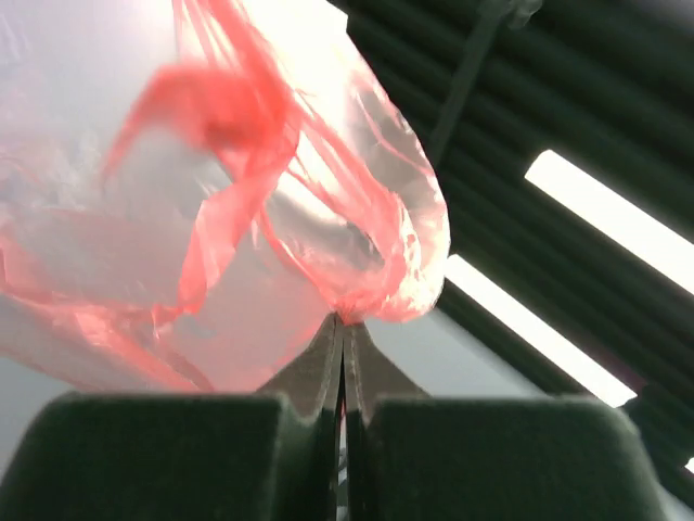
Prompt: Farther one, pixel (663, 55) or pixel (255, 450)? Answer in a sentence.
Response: The more distant is pixel (663, 55).

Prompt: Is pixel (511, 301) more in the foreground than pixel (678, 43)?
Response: Nope.

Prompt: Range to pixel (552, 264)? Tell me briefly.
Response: 164.2 centimeters from the camera.

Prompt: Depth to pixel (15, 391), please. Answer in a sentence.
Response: I'd estimate 57.4 centimeters.

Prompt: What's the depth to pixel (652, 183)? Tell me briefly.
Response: Roughly 124.1 centimeters from the viewpoint.

